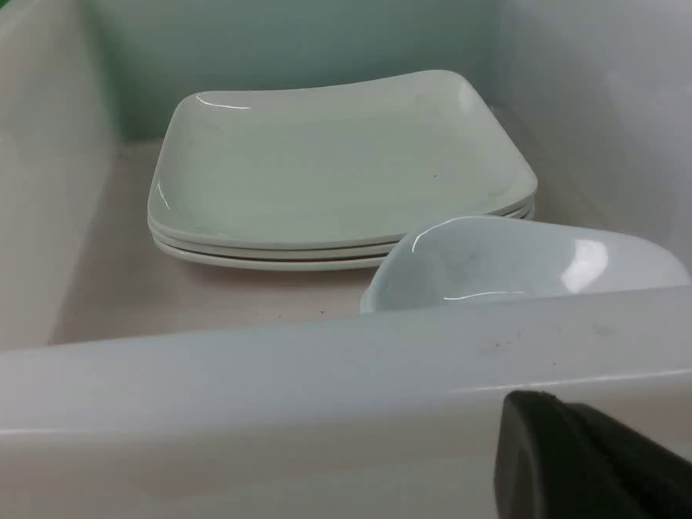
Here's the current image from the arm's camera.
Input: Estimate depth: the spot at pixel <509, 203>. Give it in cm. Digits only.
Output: 39.7
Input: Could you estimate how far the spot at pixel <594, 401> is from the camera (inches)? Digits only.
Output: 5.7
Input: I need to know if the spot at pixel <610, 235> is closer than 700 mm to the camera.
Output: yes
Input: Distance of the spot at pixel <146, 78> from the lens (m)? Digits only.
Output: 0.576
